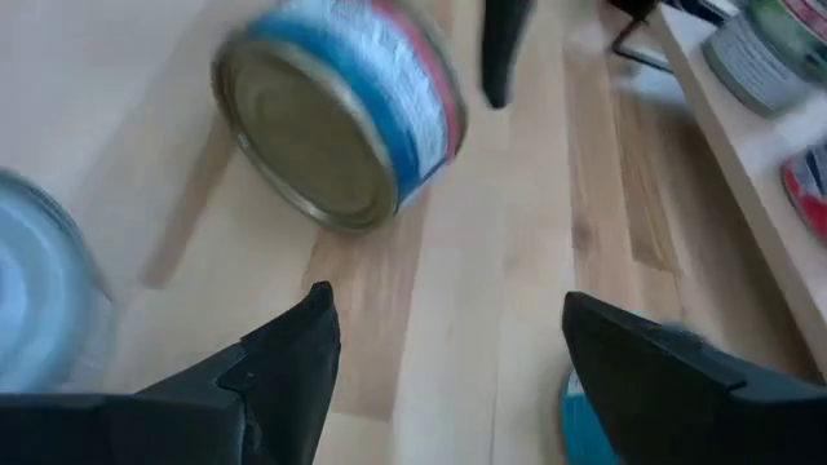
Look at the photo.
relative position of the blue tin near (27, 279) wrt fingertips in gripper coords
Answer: 10.8 cm left, 0.9 cm up and 0.3 cm back.
